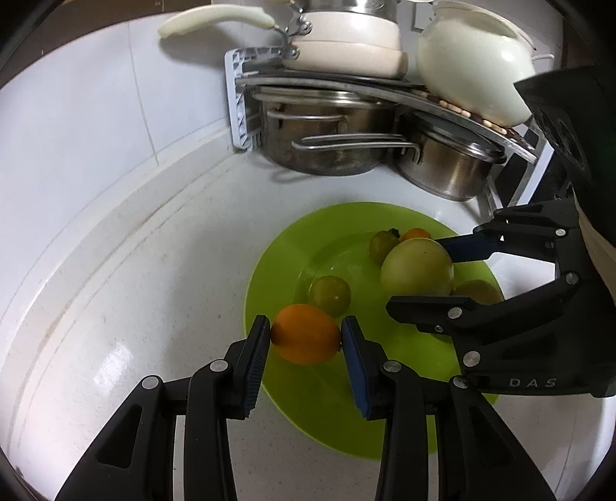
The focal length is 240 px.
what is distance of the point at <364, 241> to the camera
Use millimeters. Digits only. 212
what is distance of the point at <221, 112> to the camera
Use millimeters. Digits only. 289
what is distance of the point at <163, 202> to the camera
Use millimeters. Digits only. 255
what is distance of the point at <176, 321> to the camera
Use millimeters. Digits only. 165
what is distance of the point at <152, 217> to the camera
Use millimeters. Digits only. 243
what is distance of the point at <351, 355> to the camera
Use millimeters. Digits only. 92
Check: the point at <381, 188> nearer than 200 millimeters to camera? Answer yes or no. no
